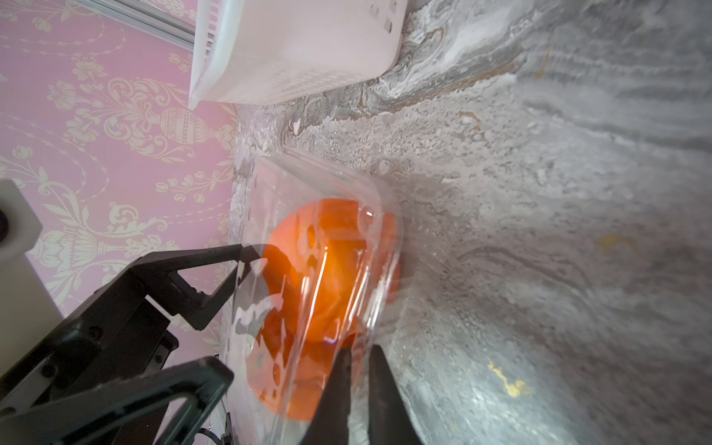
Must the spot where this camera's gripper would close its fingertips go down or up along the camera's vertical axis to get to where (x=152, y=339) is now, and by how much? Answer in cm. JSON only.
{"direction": "down", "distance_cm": 2.6}

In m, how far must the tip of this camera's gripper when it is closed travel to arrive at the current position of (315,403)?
0.042

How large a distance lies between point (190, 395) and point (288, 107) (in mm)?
316

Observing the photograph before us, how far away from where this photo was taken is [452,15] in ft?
0.455

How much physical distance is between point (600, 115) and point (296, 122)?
284 mm

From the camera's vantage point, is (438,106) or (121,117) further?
(121,117)

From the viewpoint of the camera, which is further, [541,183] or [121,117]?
[121,117]

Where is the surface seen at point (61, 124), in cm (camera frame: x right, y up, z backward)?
(-57.9, 17.1, -48.9)

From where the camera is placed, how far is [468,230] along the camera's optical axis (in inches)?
4.80

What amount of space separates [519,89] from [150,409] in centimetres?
18.8

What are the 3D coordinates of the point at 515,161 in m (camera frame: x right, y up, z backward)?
(0.068, 0.023, -0.107)

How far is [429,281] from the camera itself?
13.7cm

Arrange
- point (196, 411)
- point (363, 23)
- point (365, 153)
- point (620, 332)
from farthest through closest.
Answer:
point (365, 153), point (363, 23), point (196, 411), point (620, 332)

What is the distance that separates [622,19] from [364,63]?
11.3 centimetres

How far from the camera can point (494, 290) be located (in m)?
0.110

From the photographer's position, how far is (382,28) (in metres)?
0.146

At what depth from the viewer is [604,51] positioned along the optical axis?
8.7 centimetres

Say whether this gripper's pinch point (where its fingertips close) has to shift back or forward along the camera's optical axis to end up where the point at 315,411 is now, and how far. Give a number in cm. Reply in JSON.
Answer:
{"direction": "back", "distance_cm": 2.9}

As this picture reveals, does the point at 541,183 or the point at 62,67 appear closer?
the point at 541,183

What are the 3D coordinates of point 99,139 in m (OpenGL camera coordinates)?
(-0.536, 0.153, -0.520)

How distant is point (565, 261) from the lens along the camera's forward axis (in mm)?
91

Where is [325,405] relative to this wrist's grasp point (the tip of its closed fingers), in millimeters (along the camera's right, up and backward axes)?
(-9, 4, 28)

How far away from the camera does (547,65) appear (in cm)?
10.0

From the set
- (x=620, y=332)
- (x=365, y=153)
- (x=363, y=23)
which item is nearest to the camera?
(x=620, y=332)

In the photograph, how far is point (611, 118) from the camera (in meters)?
0.084

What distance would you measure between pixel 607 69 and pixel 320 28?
0.380 feet

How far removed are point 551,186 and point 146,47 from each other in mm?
816
